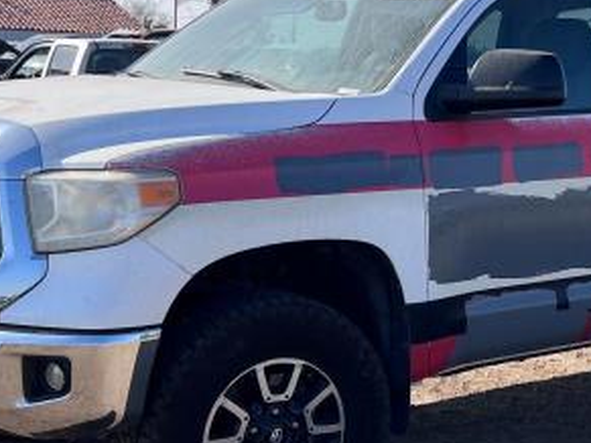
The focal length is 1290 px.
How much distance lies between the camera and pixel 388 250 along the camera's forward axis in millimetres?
4404

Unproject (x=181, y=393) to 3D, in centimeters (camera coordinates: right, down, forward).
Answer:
(-34, 52, 398)

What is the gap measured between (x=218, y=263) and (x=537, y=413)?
2.52 m

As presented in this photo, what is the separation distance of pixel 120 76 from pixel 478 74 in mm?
1653

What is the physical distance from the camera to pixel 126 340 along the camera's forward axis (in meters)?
3.85

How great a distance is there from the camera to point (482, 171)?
4586 millimetres

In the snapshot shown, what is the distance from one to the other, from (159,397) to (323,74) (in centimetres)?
142

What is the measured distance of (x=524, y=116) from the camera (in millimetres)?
4757

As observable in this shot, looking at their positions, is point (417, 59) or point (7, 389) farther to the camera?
point (417, 59)

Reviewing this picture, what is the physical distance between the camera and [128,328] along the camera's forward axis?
3.87m

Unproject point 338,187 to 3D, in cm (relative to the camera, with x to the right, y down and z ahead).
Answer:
(14, -11, 426)

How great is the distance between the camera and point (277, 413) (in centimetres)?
422

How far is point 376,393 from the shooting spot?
437 cm

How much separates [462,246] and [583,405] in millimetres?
2038

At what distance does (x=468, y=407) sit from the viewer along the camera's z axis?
6.19 metres

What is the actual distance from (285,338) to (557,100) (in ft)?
4.33

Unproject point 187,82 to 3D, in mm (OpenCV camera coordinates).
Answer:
(-407, -530, 4969)

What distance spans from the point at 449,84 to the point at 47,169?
148 cm

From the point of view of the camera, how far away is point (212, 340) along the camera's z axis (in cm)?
401
